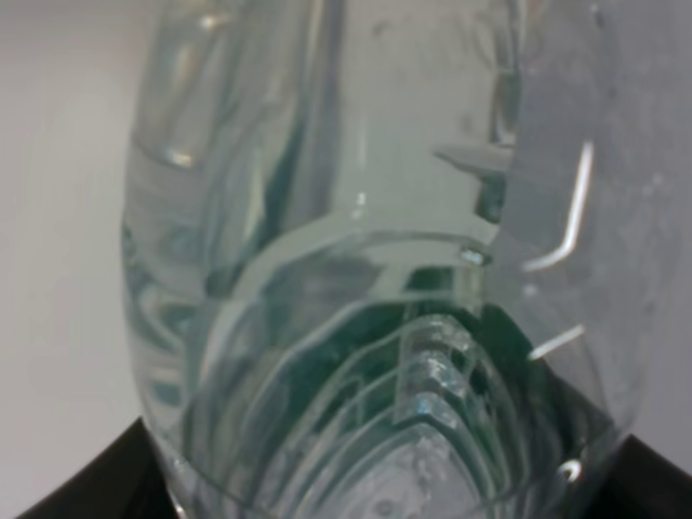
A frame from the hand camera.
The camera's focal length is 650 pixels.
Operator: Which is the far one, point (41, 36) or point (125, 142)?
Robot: The farther one is point (125, 142).
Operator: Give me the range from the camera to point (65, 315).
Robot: Its depth is about 246 millimetres.
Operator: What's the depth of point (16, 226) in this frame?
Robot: It's roughly 215 millimetres from the lens.
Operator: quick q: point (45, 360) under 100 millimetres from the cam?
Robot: no
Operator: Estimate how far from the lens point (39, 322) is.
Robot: It's about 237 millimetres away.
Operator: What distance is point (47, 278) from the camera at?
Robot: I'd say 233 millimetres.
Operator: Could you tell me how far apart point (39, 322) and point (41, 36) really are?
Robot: Somewhere around 100 millimetres.
